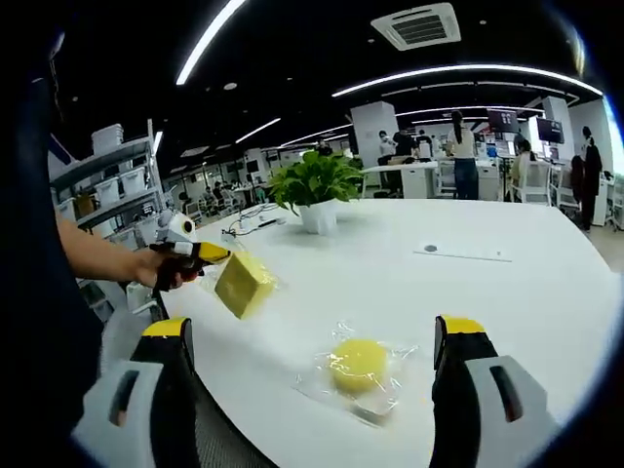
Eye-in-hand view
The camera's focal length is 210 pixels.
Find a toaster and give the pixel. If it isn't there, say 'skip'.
skip

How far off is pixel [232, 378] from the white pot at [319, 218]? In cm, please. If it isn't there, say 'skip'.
62.9 centimetres

